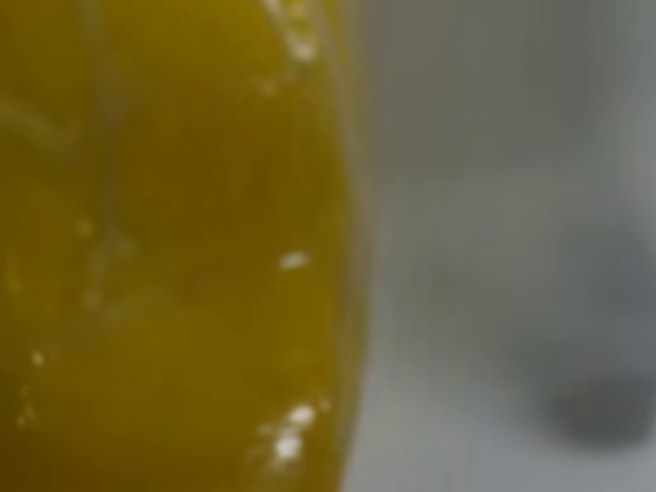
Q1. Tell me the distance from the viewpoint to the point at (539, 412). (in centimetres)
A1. 14.0cm

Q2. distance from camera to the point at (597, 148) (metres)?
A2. 0.124m

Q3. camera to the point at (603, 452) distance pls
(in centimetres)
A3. 14.4cm

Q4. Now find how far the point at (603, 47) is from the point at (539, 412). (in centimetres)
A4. 4.1cm

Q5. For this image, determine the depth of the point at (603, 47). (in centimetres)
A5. 11.9cm

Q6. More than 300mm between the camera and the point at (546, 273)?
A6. no

